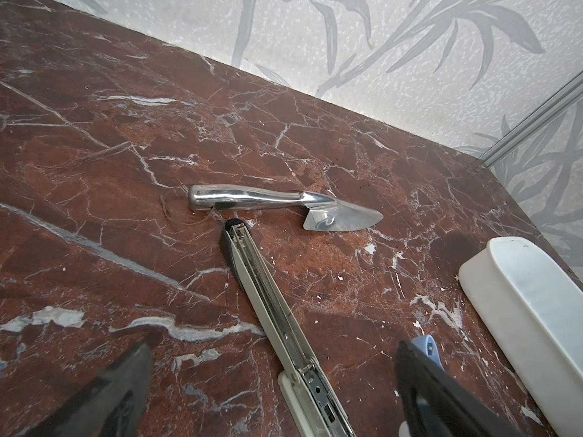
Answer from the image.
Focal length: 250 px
Determine the left-right offset of the shiny metal trowel near column 333, row 214 from the fingertips. 8.6 cm right.
Project the fingertip-to-white tray near column 510, row 293 vector onto the approach axis: how long is it? 17.6 cm.
How far off is the shiny metal trowel near column 333, row 214 from whoever took this picture? 33.2 cm.
Operator check: the white tray near column 510, row 293 left or right of TCP? Right.
